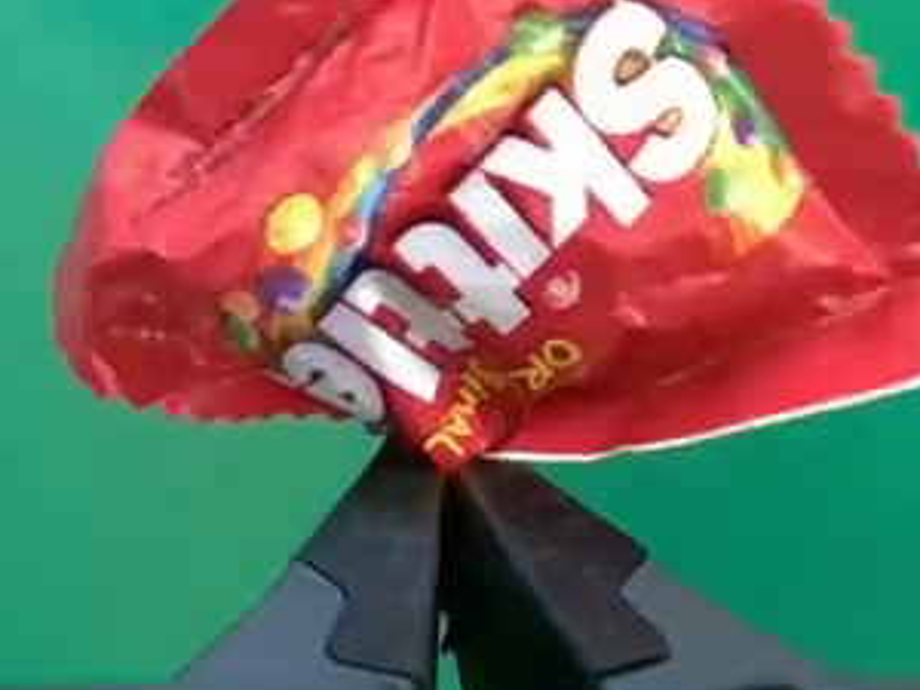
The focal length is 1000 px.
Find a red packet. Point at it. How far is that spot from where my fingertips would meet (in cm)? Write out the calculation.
Where the fingertips would meet: pixel (455, 472), depth ≈ 10.9 cm
Red packet: pixel (516, 210), depth ≈ 8.7 cm
Forward = object depth - fingertip depth = 8.7 - 10.9 = -2.2 cm
Right of the fingertips ≈ 0.3 cm
Down from the fingertips ≈ -2.7 cm
Total distance = √(forward² + right² + down²) = √((-2.2)² + 0.3² + (-2.7)²) = 3.5 cm
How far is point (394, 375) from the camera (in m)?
0.095
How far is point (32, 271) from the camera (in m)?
0.273
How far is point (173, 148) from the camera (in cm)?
9.7
